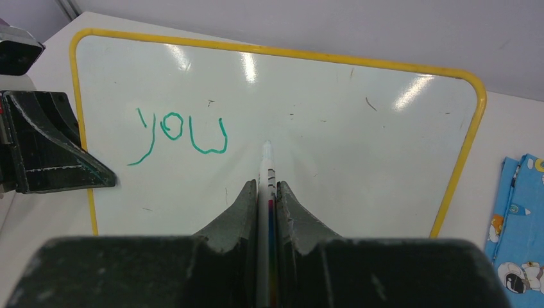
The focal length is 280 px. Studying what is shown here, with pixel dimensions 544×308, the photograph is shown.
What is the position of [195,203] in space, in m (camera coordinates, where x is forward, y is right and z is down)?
(0.277, -0.075, 0.048)

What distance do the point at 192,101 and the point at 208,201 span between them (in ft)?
0.318

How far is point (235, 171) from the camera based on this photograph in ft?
0.846

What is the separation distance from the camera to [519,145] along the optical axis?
457mm

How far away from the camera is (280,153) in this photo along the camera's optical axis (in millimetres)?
243

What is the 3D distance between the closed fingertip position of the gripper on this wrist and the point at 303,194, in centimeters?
10.8

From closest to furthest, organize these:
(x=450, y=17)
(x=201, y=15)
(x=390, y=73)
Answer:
(x=390, y=73)
(x=450, y=17)
(x=201, y=15)

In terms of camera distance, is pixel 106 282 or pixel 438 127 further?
pixel 438 127

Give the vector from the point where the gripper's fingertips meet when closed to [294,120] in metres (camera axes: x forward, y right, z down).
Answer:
(0.085, 0.022, -0.046)

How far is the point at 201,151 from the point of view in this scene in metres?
0.260

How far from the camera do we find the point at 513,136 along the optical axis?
46.9 centimetres

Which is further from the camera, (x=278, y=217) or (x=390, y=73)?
(x=390, y=73)

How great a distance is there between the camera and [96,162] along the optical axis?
28.0cm

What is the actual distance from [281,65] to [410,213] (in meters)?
0.169

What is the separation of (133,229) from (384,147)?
0.265 metres

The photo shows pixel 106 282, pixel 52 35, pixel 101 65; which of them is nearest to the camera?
pixel 106 282

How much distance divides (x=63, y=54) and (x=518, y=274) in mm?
904

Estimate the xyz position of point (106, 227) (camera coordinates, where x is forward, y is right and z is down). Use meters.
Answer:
(0.305, -0.182, 0.080)

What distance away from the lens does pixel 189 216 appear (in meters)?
0.282

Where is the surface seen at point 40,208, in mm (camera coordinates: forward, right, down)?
(415, -347, 80)

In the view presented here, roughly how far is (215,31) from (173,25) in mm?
113

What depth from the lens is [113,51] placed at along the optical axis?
258 millimetres

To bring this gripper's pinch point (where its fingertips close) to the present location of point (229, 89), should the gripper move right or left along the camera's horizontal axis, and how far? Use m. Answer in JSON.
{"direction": "left", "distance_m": 0.033}

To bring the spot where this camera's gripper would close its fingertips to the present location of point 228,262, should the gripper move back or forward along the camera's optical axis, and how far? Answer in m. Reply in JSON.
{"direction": "back", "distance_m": 0.097}

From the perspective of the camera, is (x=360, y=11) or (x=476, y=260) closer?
(x=476, y=260)

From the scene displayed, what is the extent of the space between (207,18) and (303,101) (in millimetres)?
505

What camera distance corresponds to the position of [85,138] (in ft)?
0.920
